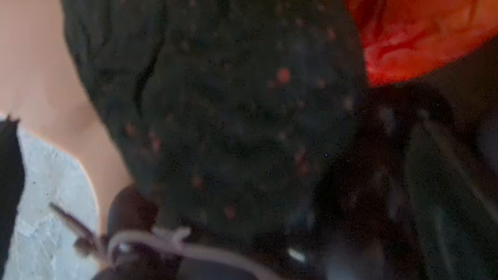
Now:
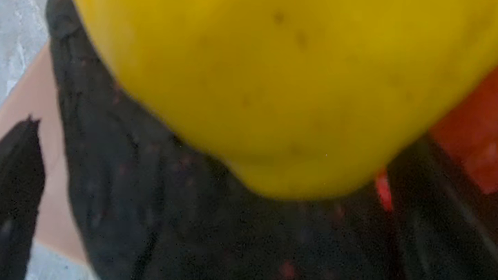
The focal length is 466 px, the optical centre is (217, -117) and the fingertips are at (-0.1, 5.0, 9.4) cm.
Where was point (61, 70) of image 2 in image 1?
out of view
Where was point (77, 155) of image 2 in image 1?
out of view
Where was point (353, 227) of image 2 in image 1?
[341, 48]
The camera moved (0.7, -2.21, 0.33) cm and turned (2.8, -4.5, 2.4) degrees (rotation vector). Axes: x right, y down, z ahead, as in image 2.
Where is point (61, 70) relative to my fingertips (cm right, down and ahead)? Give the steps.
Match in image 1: out of view, so can't triangulate
Depth ≈ 9.5 cm
Right of the camera ≈ -3.1 cm
Down from the camera ≈ 3.6 cm
Offset = (right, down, depth) − fingertips = (-3.1, 3.6, 9.5) − (-0.1, 5.0, 9.4) = (-3.0, -1.4, 0.1) cm
Between the fingers? maybe
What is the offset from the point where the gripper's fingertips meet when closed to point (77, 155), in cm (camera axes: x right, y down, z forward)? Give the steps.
Match in image 1: out of view, so can't triangulate
Depth ≈ 8.7 cm
Right of the camera ≈ -2.6 cm
Down from the camera ≈ 4.8 cm
Offset = (right, down, depth) − fingertips = (-2.6, 4.8, 8.7) − (-0.1, 5.0, 9.4) = (-2.5, -0.2, -0.7) cm
Between the fingers? maybe
